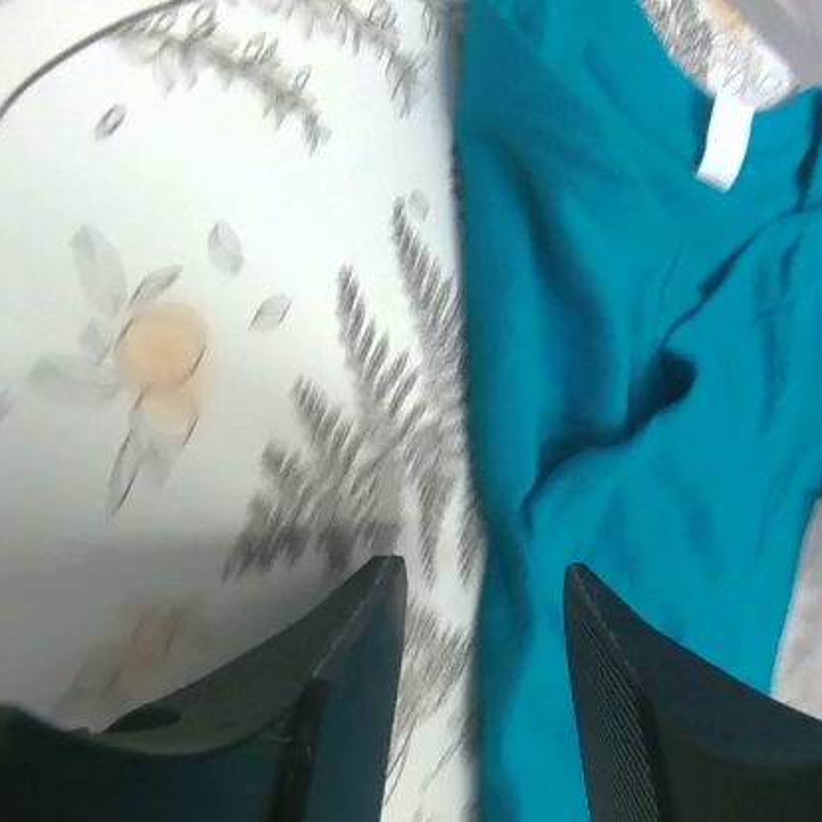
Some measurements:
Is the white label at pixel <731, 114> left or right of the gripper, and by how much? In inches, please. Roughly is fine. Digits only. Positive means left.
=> -3
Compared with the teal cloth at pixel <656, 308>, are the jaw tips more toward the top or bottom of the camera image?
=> bottom
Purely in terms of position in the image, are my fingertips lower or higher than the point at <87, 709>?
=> higher
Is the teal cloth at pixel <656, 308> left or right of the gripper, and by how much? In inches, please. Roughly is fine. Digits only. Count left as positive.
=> -2
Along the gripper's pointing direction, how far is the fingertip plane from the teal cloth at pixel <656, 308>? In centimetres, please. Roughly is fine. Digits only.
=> 9
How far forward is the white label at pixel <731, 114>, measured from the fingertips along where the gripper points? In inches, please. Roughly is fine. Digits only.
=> 6
